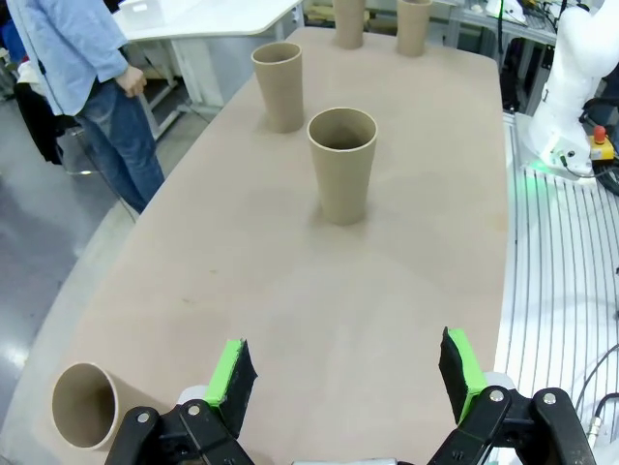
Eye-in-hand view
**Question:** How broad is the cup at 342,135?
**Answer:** 70 mm.

